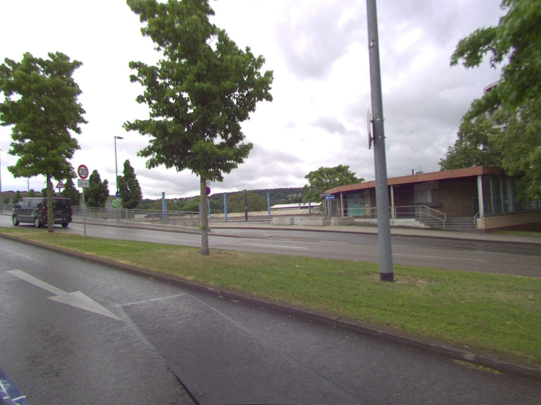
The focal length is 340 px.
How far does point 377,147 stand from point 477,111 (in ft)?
5.83

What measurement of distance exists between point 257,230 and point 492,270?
61.3 ft

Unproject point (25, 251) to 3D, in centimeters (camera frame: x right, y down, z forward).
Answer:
(-745, 146, 1001)

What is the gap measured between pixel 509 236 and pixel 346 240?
8.63 meters

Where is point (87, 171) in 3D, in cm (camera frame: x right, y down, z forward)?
(-770, -126, 1387)

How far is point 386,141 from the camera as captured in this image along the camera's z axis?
6.15 meters

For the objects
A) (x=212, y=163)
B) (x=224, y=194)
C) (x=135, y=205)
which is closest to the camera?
(x=212, y=163)

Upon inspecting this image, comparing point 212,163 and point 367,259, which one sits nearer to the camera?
point 212,163

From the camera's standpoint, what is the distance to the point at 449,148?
111 feet

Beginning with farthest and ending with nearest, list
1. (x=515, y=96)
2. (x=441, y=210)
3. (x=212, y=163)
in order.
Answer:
(x=441, y=210), (x=212, y=163), (x=515, y=96)

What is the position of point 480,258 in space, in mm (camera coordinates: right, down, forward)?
(7078, 1834, 11666)

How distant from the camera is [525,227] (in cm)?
2245

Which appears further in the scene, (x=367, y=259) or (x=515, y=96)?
(x=367, y=259)

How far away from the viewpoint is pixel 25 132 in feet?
43.2

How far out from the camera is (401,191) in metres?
31.5

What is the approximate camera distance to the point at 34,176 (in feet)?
43.6

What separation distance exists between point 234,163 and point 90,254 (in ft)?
14.8

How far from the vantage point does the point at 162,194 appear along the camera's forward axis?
45.5 m

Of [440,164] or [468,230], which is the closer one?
[468,230]

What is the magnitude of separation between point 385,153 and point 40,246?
1079 cm

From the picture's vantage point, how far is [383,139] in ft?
20.2

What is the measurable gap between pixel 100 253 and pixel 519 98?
377 inches

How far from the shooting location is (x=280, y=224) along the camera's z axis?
28.2m
